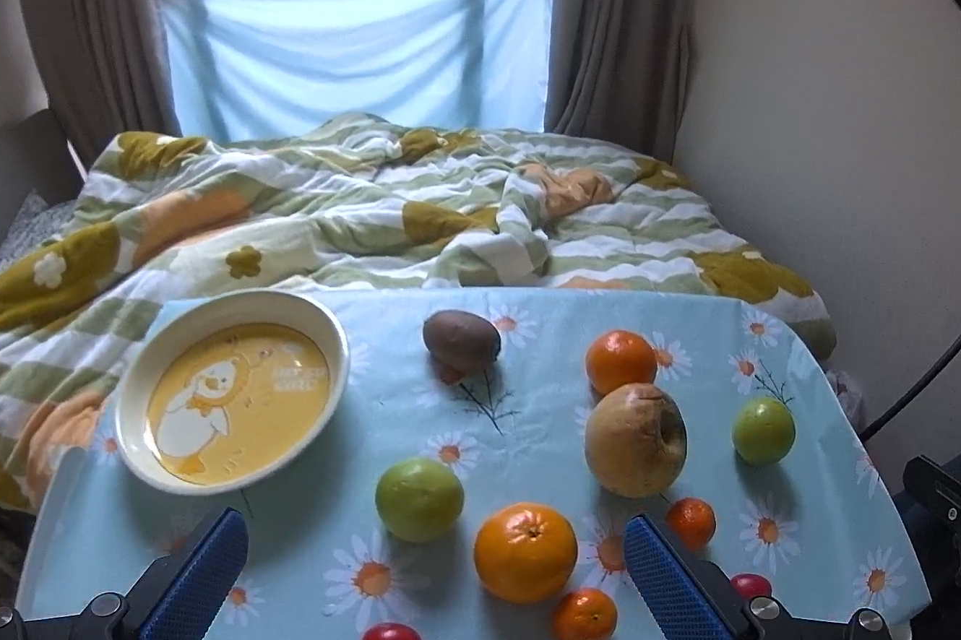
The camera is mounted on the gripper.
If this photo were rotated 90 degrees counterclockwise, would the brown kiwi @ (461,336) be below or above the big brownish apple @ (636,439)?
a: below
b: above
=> a
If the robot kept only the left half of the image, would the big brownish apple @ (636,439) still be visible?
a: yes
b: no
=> b
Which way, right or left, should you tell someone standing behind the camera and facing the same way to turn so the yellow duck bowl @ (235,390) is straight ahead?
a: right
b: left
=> b
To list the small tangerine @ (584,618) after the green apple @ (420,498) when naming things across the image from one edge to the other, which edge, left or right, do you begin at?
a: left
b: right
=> a
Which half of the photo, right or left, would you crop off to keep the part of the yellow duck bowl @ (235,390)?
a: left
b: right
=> b
